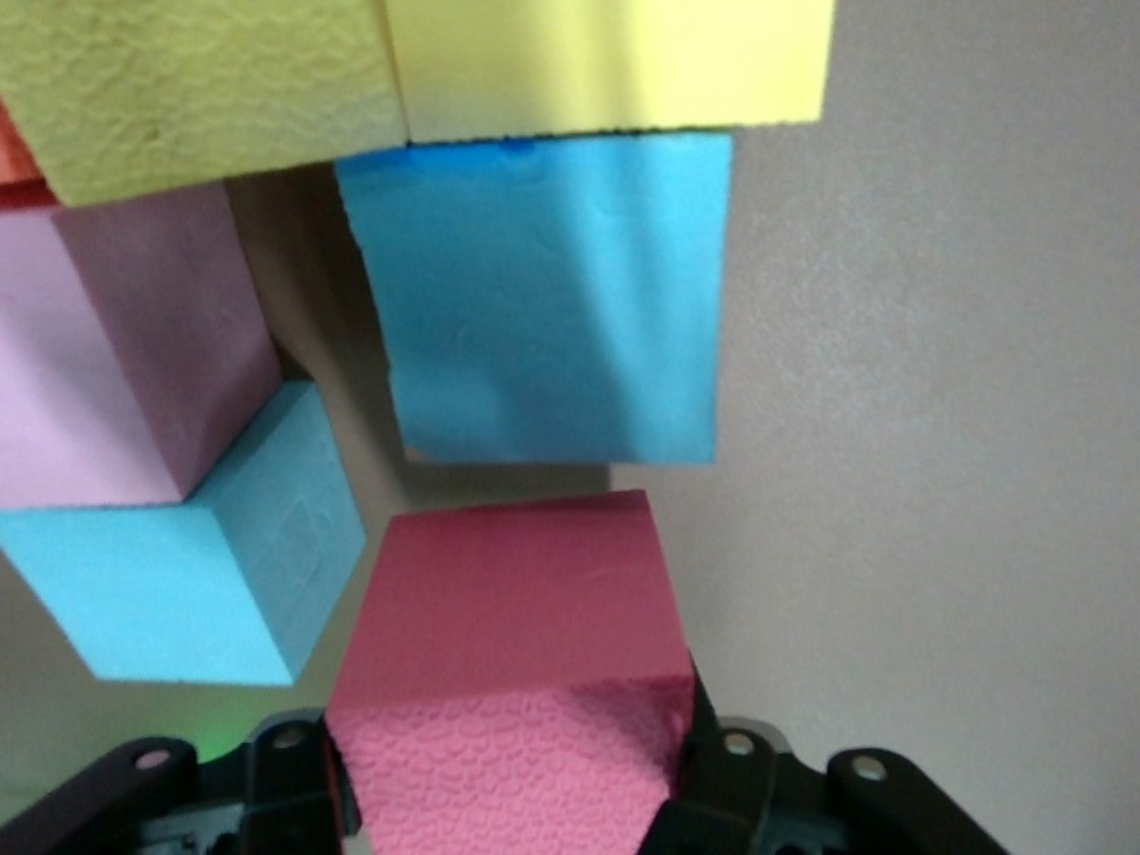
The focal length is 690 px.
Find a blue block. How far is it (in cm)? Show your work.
Location: (544, 271)
Endpoints: (374, 298), (718, 298)
Apparent span = 718 - 374 = 344 px
Physical span ~ 5.8 cm
Distance = focal length * physical span / apparent span = 690 * 5.8 / 344 = 11.6 cm
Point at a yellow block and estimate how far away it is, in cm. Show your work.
Location: (488, 66)
Endpoints: (398, 70), (825, 70)
Apparent span = 825 - 398 = 427 px
Physical span ~ 5.9 cm
Distance = focal length * physical span / apparent span = 690 * 5.9 / 427 = 9.5 cm
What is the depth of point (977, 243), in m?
0.16
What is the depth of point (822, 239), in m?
0.16
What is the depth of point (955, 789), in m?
0.27
